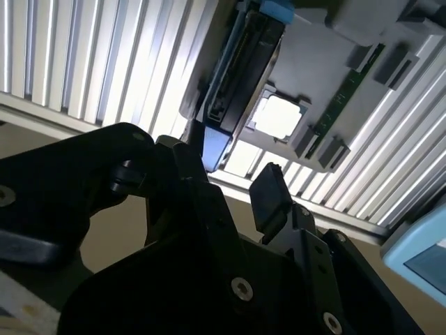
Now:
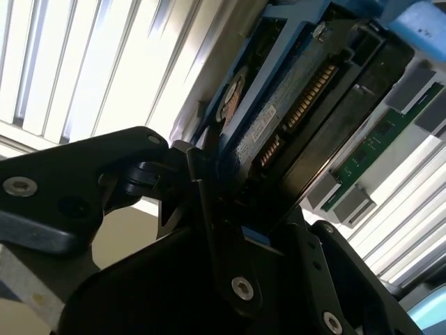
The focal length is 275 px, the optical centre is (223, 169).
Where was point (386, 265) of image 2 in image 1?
[372, 209]
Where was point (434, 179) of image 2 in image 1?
[401, 126]
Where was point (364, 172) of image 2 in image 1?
[333, 122]
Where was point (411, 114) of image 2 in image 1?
[364, 70]
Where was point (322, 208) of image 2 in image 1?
[306, 157]
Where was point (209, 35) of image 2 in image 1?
[201, 26]
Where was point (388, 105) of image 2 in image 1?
[349, 67]
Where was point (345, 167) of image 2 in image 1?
[322, 122]
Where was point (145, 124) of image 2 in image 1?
[159, 102]
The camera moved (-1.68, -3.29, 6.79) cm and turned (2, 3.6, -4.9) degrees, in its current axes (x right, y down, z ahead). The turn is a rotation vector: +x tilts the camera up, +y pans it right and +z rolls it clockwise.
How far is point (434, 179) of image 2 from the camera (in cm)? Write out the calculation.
In image 1: (401, 126)
Lens distortion: small
Without the rotation = (401, 126) rotated by (-2, -3.6, 4.9) degrees = (379, 151)
Parallax in x = 379 - 434 = -55 px
Pixels from centre = 379 - 223 = 156 px
Depth = (focal length * move right - pixels from centre * move ahead) / parallax = (275 * (-1.68) - 156 * 6.79) / (-55) = (-462 - 1059.24) / (-55) = -1521.24 / (-55) = 27.7 cm
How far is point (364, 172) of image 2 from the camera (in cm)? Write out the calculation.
In image 1: (333, 122)
Lens distortion: small
Without the rotation = (333, 122) rotated by (-2, -3.6, 4.9) degrees = (316, 141)
Parallax in x = 316 - 364 = -48 px
Pixels from centre = 316 - 223 = 93 px
Depth = (focal length * move right - pixels from centre * move ahead) / parallax = (275 * (-1.68) - 93 * 6.79) / (-48) = (-462 - 631.47) / (-48) = -1093.47 / (-48) = 22.8 cm
